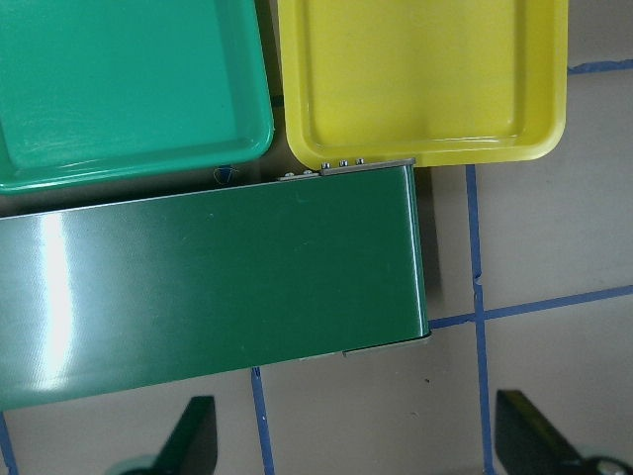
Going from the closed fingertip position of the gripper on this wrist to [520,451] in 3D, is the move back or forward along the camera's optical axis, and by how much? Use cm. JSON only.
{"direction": "back", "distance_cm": 3.2}

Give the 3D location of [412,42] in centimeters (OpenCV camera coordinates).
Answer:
(8.5, -18.1, 42.9)

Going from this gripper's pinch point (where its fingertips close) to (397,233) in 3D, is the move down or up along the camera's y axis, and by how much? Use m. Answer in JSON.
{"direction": "up", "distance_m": 0.061}

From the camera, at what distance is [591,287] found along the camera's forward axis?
496mm

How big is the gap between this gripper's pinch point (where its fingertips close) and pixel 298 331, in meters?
0.226

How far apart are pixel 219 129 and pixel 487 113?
10.20 inches

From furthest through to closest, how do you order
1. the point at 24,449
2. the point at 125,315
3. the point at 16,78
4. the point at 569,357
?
the point at 569,357
the point at 24,449
the point at 16,78
the point at 125,315

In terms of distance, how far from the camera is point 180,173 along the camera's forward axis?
418 millimetres

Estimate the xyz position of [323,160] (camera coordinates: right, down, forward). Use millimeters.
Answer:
(2, -66, 407)

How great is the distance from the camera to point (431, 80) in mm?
437

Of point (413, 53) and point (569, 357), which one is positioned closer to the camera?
point (413, 53)

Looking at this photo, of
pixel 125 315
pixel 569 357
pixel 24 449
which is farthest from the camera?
pixel 569 357

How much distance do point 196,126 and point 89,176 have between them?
10.0 cm

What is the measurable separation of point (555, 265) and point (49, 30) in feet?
1.745

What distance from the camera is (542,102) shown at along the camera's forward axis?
43.5 cm

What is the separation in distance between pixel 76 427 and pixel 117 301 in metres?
0.172

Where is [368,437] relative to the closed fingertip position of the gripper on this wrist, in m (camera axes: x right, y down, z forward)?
(0.038, 0.155, 0.325)

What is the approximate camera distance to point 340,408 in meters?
0.475

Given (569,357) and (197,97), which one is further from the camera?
(569,357)

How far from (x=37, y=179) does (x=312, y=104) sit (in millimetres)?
245

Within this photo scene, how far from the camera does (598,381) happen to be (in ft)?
1.690

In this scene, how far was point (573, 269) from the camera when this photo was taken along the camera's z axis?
1.605ft

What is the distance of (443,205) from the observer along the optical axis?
458mm

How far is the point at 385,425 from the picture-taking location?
0.485m

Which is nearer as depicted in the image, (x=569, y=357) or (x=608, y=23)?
(x=608, y=23)

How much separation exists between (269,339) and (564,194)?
33.6cm

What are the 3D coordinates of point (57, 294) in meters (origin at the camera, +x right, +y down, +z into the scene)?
(-0.205, 0.046, 0.354)
